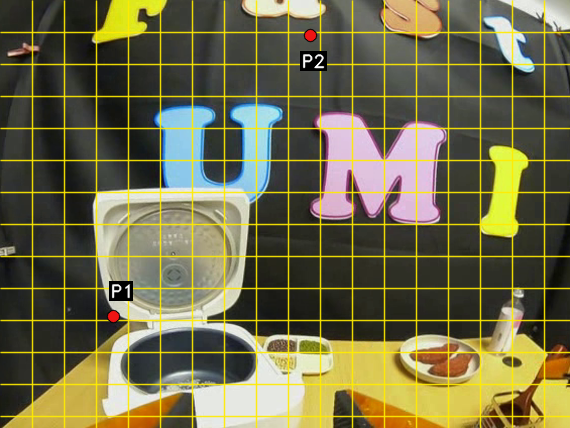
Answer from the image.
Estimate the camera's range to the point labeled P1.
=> Around 79.3 cm
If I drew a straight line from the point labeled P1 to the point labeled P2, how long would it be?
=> Around 104.6 cm
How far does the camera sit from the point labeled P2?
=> Around 74.7 cm
